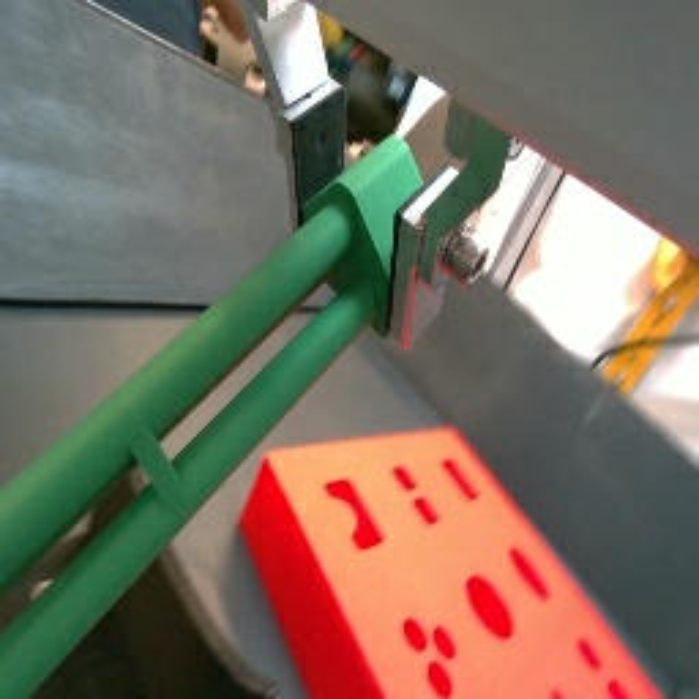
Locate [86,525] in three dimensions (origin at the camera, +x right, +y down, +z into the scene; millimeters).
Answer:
(-137, 71, 227)

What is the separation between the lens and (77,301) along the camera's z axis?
1.123ft

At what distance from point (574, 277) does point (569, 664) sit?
390 mm

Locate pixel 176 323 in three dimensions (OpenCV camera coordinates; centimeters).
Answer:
(-15.6, -1.8, 40.2)

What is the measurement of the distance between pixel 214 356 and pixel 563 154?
7.8 cm

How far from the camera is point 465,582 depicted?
0.283m

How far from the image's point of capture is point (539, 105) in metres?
0.064

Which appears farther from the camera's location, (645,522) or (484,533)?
(645,522)

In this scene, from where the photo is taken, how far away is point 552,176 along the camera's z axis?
55.5cm

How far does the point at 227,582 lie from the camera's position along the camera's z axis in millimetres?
255

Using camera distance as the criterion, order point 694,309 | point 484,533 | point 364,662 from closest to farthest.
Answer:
point 364,662, point 484,533, point 694,309

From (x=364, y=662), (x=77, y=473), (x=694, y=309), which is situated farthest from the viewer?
(x=694, y=309)

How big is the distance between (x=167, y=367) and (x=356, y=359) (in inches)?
17.87

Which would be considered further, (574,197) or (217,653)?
(574,197)

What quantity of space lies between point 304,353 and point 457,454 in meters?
0.315

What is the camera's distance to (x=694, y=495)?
421 millimetres

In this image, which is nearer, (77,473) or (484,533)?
(77,473)

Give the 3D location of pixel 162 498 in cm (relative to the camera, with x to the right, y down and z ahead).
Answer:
(-4.1, 2.6, 9.8)

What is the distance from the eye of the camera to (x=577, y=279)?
1.820ft

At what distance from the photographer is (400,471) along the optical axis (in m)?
0.337

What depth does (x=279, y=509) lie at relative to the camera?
0.842 ft

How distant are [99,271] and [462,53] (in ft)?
1.197

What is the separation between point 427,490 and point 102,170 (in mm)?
343
